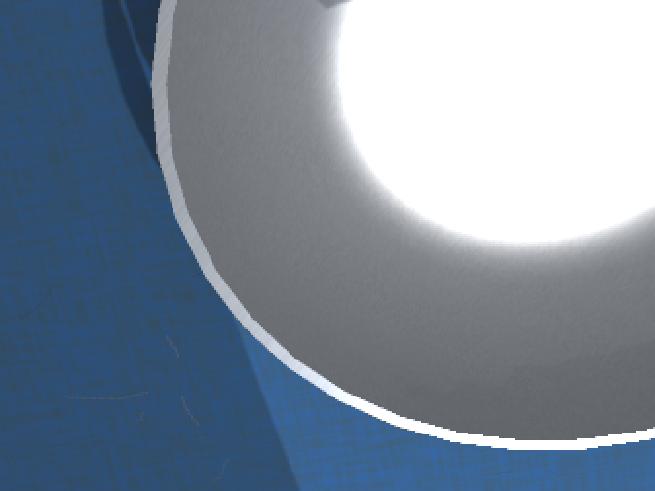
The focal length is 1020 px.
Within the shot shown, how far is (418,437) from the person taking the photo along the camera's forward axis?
11.93 inches

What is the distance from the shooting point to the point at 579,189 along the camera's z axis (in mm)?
257

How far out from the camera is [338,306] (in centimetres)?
25.1

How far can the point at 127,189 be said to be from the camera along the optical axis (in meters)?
0.259

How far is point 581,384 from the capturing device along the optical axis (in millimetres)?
261

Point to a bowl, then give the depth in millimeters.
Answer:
(564, 59), 239 millimeters

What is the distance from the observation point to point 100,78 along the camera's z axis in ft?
0.797

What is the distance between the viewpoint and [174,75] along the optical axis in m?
0.206
